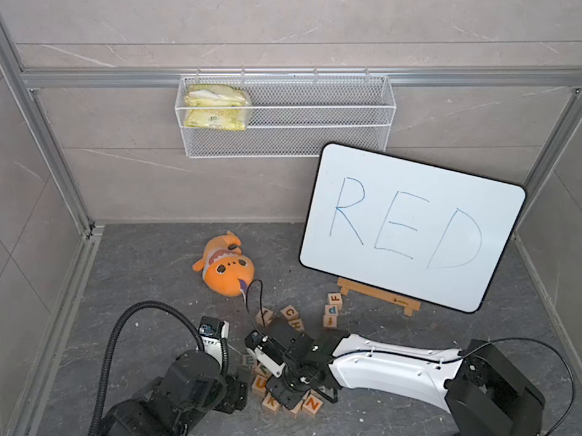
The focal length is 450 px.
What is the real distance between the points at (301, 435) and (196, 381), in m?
0.38
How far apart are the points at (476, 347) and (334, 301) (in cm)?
52.7
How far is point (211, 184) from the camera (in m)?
1.18
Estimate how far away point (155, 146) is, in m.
1.08
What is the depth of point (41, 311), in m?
1.08
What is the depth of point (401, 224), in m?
0.96
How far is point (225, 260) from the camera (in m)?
1.04
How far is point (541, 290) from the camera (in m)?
1.15
